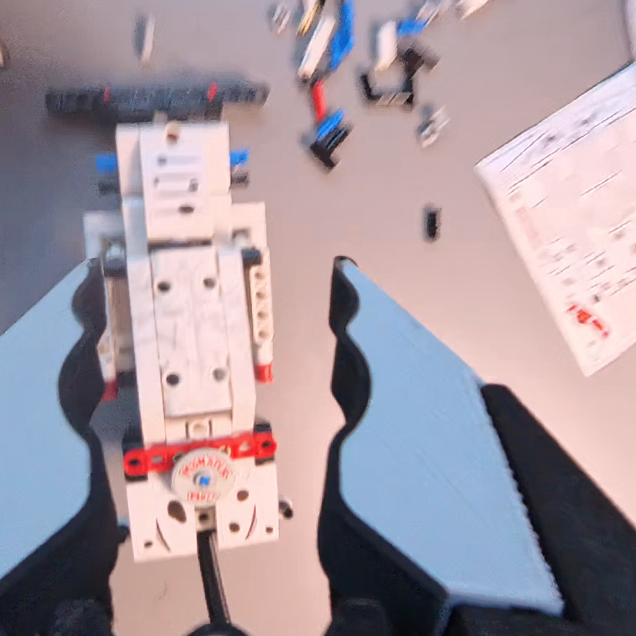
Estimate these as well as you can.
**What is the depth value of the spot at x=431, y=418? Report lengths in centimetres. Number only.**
9.0

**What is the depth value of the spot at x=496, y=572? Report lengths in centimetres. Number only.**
6.9

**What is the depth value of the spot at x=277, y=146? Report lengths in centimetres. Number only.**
27.2

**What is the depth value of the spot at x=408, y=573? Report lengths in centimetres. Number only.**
6.7

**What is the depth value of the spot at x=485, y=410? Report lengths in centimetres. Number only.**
9.4

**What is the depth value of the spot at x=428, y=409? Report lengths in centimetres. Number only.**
9.2

